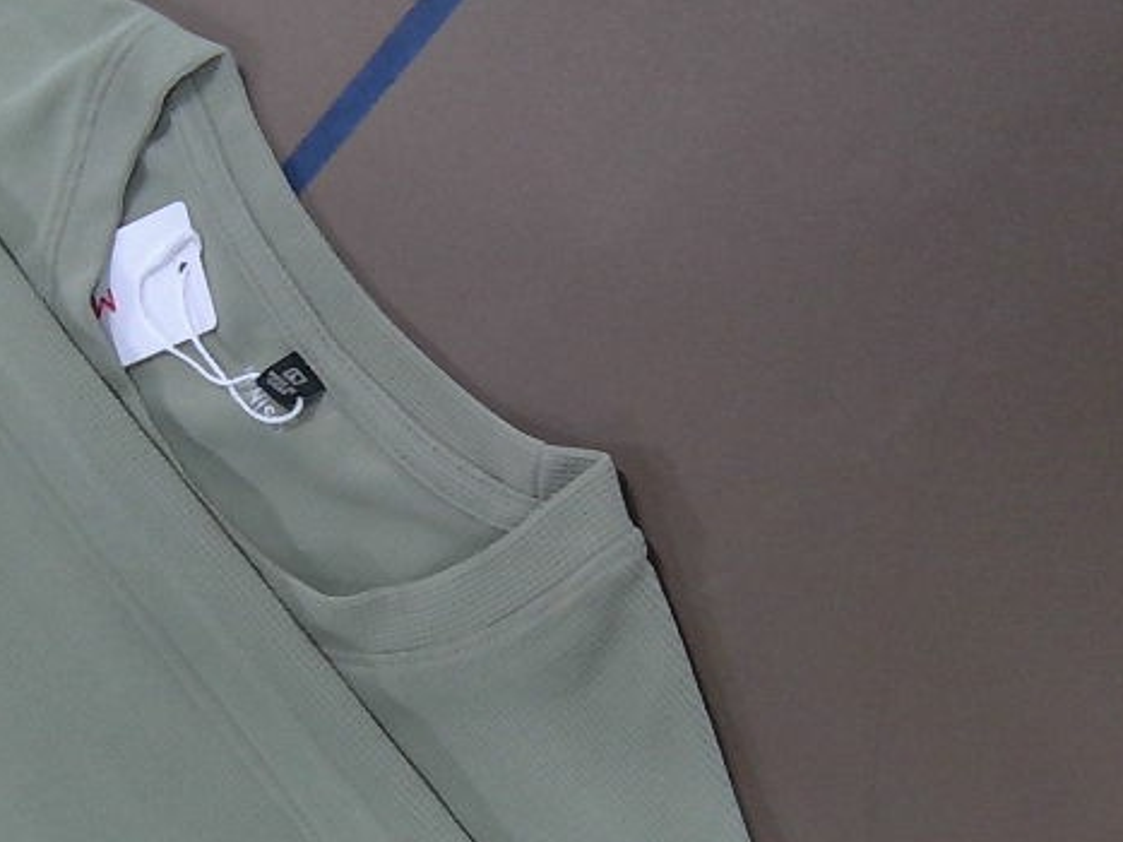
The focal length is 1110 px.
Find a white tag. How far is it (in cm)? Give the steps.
Location: (145, 311)
Edges: (125, 225), (175, 345)
Span in pixels = √((175 - 125)² + (345 - 225)²) = 130 px
True span ≈ 4.0 cm
Distance from the camera = focal length × true span / span in pixels = 1110 × 4.0 / 130 = 34.2 cm
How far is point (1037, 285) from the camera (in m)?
0.25
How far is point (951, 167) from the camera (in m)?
0.25
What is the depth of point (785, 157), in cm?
26.4
